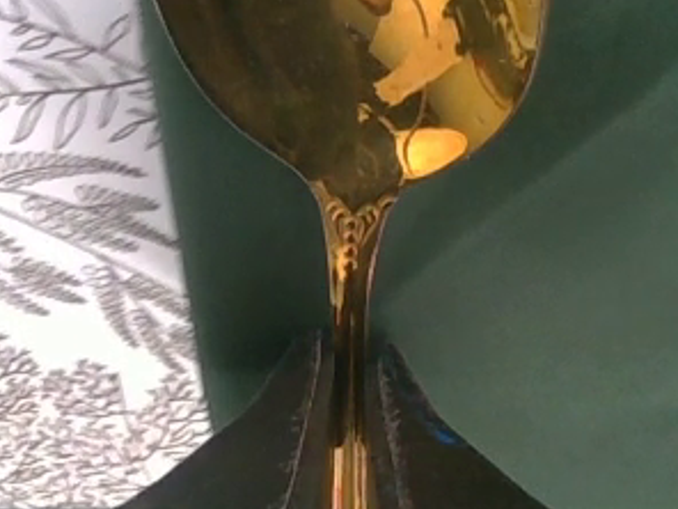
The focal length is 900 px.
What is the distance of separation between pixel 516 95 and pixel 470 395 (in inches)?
2.40

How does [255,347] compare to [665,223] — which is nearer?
[665,223]

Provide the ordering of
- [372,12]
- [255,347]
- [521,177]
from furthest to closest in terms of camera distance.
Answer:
1. [255,347]
2. [521,177]
3. [372,12]

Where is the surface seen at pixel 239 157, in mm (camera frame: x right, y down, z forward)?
(-15, -14, 132)

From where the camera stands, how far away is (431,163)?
0.12 meters

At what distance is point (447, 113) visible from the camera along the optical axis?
0.11 m

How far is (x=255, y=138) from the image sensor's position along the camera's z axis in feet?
0.39

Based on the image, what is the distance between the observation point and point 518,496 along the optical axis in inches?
3.32

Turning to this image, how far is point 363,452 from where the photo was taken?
141mm

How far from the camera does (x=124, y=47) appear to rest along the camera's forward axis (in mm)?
126

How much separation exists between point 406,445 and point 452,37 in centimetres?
4.9

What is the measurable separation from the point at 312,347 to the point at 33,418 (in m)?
0.07

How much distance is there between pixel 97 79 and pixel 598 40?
2.75 inches

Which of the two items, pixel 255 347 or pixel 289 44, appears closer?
pixel 289 44

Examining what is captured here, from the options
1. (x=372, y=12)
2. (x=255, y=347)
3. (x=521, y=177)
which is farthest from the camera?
(x=255, y=347)

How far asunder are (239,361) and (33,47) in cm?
6.1

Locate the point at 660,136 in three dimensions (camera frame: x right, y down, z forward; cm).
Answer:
(4.5, -1.6, 12.4)

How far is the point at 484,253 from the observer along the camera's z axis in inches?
5.42

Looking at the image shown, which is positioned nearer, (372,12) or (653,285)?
(372,12)

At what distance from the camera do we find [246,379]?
15.6 cm

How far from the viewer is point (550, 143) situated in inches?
4.97

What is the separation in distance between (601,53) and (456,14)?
0.078 feet

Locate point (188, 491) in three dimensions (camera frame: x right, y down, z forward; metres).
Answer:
(-0.014, 0.022, 0.084)
